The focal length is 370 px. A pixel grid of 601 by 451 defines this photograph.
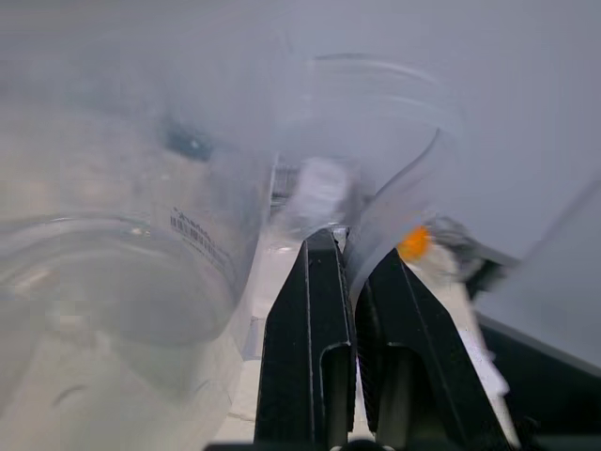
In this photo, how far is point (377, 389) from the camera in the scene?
0.217 feet

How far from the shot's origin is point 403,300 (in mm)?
67

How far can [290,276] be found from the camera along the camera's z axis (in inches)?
2.87

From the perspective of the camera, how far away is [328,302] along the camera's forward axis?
0.067 metres

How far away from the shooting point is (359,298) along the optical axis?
2.74 inches
